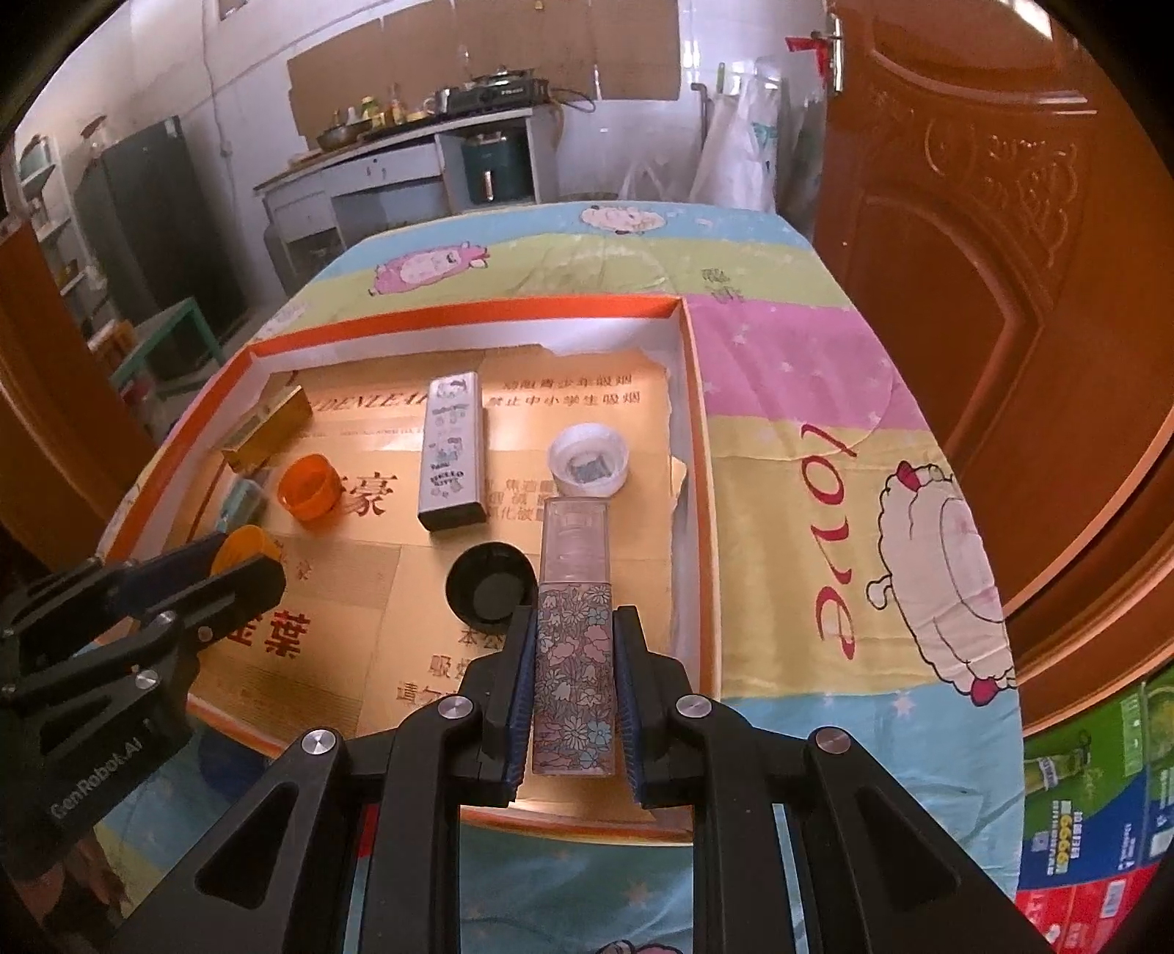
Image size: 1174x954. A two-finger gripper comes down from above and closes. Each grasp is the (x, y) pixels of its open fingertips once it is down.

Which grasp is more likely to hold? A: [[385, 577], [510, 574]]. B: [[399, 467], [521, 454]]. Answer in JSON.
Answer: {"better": "B", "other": "misses"}

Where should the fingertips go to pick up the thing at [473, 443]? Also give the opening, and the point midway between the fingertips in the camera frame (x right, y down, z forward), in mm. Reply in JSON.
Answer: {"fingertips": [[407, 460], [512, 440]], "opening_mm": 48, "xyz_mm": [-52, -22, 189]}

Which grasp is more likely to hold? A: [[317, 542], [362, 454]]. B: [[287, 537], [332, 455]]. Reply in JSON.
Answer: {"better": "B", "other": "slips"}

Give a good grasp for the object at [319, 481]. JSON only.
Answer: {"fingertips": [[274, 531], [354, 458]]}

